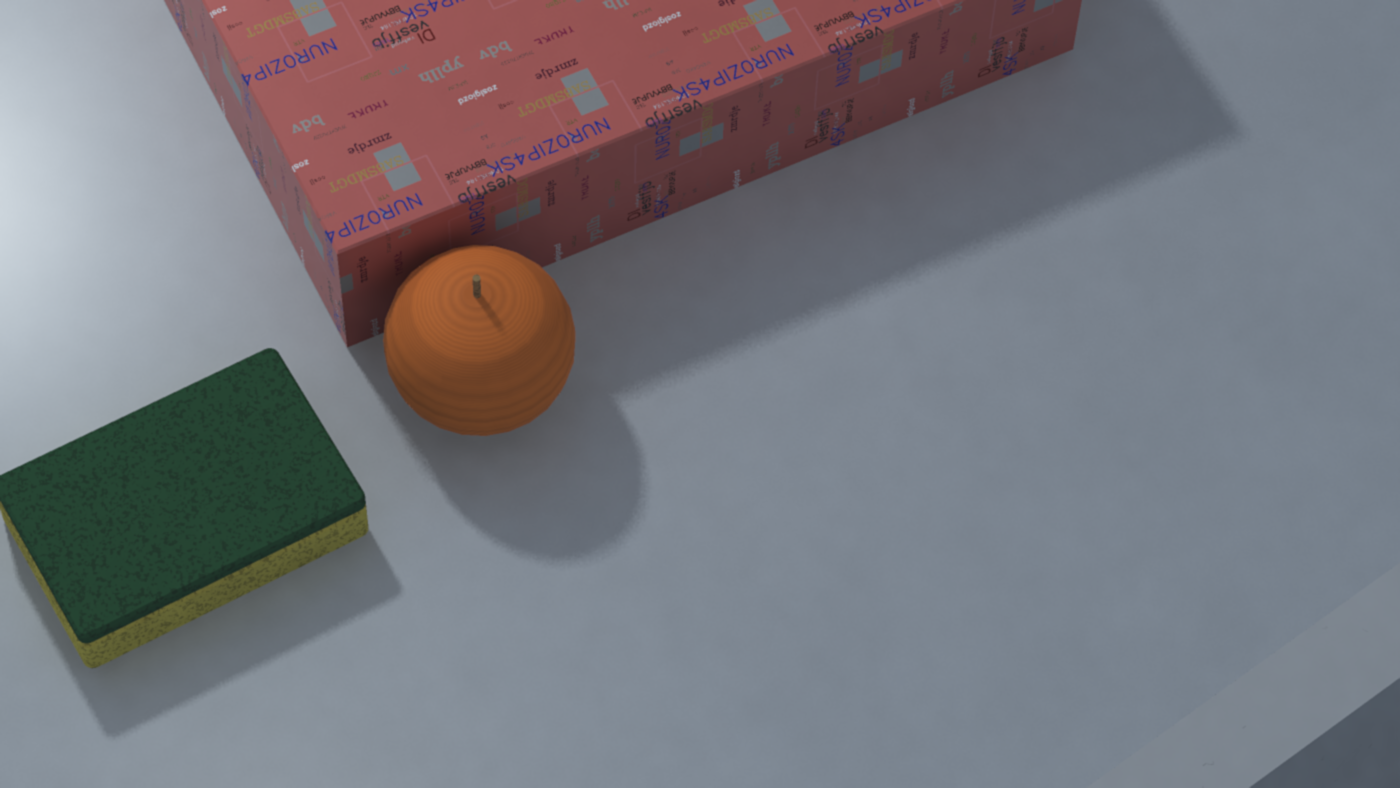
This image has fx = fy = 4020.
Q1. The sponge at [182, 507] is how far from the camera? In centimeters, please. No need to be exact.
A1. 125 cm

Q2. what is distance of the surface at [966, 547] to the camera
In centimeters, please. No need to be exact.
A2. 128 cm

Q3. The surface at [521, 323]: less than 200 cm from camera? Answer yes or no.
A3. yes

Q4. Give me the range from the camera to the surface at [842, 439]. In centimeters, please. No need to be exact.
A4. 130 cm

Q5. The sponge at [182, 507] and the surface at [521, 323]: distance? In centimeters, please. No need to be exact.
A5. 12 cm

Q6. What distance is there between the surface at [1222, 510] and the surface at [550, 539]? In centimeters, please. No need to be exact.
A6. 21 cm

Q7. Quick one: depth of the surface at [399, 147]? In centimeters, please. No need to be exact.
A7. 128 cm

